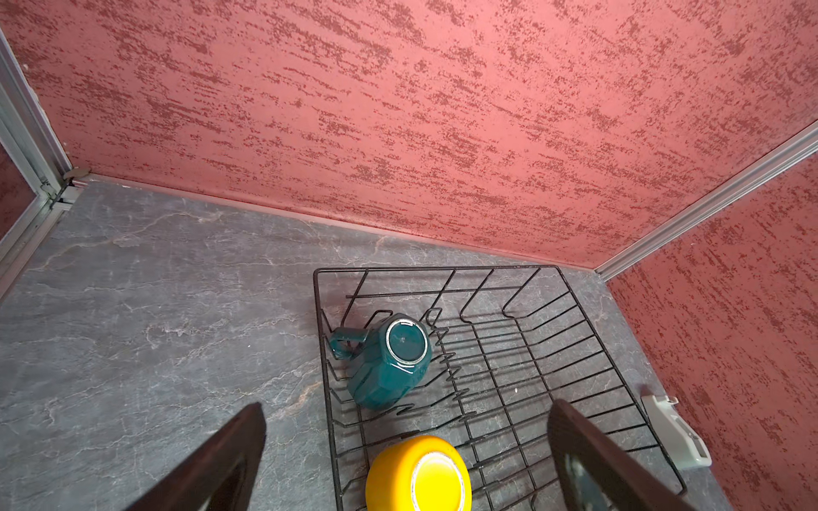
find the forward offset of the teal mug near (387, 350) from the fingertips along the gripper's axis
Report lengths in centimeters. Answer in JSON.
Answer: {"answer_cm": 15.5}
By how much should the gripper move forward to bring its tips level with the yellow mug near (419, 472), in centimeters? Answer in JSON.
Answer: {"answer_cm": 8.1}
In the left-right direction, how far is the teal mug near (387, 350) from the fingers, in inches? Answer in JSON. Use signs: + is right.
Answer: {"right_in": -0.7}
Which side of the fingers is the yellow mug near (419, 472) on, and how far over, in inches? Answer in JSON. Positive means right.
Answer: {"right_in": 0.4}
